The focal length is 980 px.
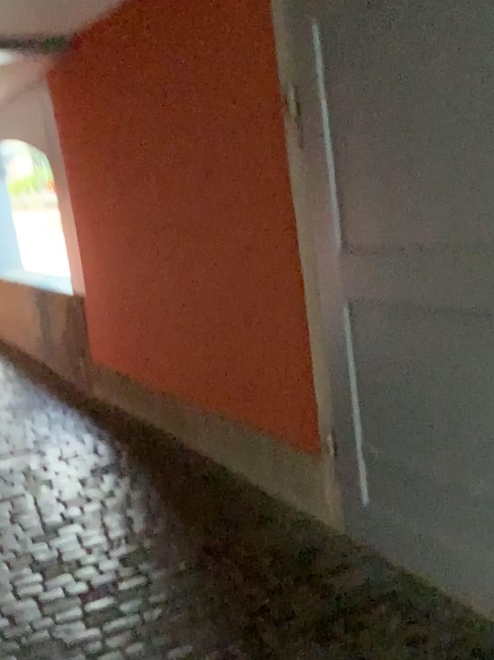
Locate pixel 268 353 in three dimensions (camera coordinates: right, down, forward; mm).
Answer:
(86, 93, 3820)

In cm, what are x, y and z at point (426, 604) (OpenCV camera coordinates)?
(54, 83, 294)

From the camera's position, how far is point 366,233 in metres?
3.01

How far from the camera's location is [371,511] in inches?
128

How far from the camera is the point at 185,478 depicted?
170 inches

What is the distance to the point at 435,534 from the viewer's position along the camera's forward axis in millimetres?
2945

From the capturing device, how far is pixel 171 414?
495 cm

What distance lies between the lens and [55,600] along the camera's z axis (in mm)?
3267

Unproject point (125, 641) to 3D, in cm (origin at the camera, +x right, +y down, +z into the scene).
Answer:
(-37, 94, 293)

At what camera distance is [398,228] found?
2859 millimetres

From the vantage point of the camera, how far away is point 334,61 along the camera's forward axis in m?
3.01

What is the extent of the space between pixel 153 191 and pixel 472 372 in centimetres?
238

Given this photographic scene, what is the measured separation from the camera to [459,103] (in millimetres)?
2520

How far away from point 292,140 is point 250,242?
593 millimetres
